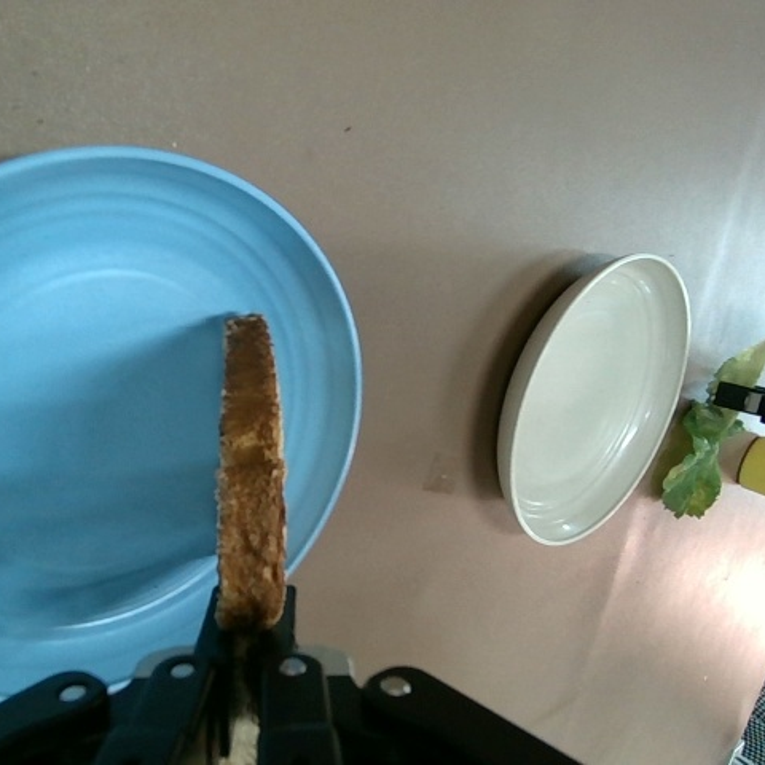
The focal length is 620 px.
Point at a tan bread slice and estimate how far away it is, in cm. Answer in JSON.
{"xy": [251, 474], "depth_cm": 13.7}
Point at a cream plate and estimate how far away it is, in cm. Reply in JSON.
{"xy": [595, 386], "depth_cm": 42.8}
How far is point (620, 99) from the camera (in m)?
0.36
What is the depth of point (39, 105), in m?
0.19
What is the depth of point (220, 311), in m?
0.24
